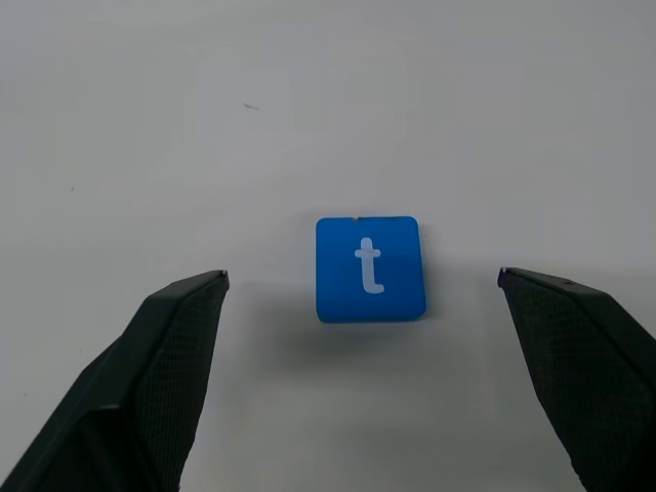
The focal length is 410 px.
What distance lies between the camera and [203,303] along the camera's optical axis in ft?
0.277

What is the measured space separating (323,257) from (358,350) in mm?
31

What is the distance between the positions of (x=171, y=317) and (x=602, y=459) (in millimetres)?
75

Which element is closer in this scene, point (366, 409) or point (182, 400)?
point (182, 400)

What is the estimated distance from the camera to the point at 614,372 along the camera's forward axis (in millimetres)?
63

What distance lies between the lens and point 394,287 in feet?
0.383

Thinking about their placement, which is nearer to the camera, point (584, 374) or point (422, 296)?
point (584, 374)

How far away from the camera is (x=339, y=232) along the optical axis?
0.123 meters

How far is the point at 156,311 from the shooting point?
71 millimetres

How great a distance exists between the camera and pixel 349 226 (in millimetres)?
123

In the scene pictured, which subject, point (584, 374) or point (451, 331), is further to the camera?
point (451, 331)

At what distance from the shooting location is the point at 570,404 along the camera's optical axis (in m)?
0.073

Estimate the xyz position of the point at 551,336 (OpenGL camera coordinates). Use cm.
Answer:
(4.6, -1.8, -8.0)

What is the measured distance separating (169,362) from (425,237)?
9.3 cm

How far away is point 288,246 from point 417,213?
0.150 ft

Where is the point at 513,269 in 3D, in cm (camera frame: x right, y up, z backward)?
(4.8, -0.6, -10.2)

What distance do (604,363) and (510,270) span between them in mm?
38

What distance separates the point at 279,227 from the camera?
0.140 metres

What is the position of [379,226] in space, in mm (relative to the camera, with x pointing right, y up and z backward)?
(17, 6, -123)

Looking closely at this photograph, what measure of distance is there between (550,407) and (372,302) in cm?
5.0

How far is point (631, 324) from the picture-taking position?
2.64 inches
